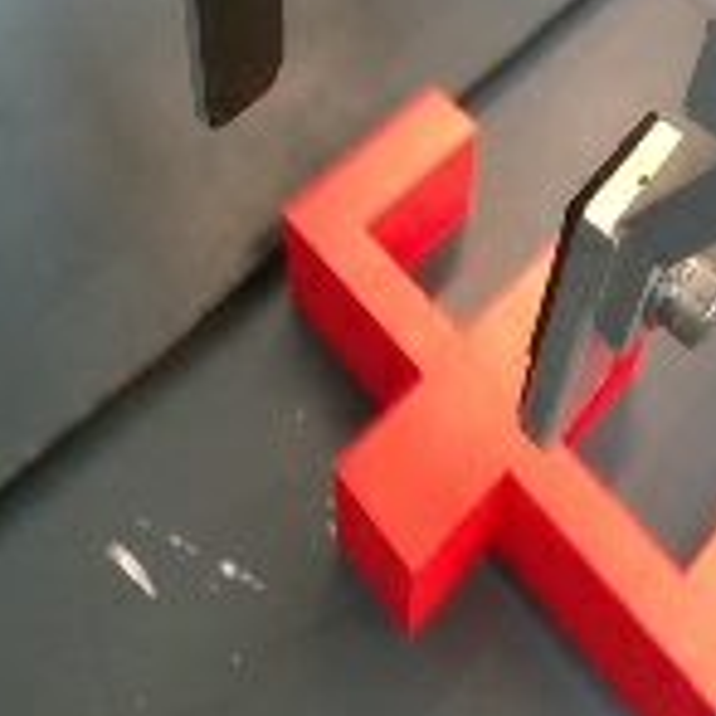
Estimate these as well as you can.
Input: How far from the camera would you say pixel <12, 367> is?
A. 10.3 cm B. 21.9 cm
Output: B.
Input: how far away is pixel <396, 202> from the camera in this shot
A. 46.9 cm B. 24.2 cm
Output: B.
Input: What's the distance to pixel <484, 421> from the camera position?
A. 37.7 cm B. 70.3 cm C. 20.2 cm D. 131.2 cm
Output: C.
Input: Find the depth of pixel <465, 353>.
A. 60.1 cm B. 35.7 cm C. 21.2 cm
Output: C.
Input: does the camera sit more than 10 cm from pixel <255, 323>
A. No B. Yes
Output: B.
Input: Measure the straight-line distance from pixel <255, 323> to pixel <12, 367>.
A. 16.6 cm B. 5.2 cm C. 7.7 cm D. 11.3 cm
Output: C.
